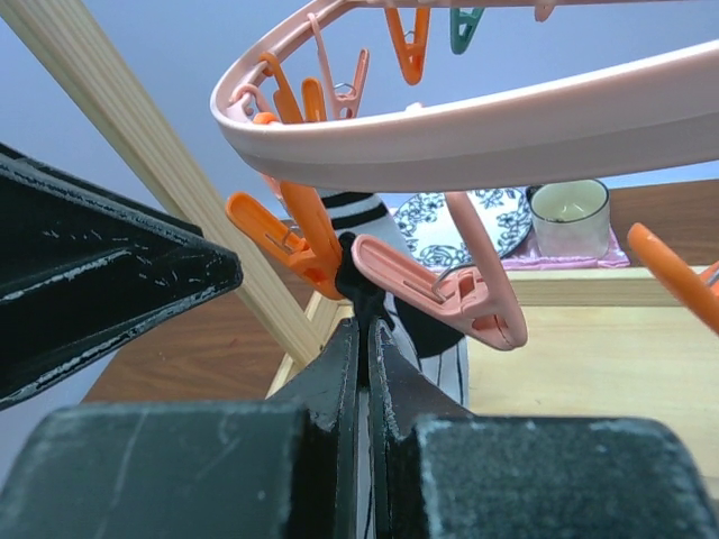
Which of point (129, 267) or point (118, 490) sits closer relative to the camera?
point (118, 490)

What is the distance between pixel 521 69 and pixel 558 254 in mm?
266

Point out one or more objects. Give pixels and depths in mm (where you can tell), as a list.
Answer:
- black sock [421, 331]: 176 mm
- round pink hanger [506, 124]
- orange clips [287, 241]: 169 mm

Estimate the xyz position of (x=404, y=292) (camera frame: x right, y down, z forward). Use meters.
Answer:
(0.012, 0.005, 0.146)

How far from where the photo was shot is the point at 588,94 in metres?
0.069

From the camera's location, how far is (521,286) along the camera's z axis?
20.57 inches

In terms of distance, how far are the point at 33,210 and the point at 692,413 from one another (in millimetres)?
502

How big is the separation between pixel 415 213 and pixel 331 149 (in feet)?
2.076

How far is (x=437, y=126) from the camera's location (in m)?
0.083

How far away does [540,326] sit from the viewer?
51.7 cm

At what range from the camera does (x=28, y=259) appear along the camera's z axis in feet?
0.370

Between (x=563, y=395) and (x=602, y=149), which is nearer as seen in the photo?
(x=602, y=149)

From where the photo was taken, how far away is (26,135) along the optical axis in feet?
2.153

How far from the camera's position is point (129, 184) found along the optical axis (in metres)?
0.817

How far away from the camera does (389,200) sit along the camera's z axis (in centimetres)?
80.5

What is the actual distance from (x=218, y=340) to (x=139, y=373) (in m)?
0.137

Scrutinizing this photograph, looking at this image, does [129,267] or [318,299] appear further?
[318,299]

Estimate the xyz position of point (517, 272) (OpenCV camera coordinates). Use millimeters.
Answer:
(177, -5, 525)
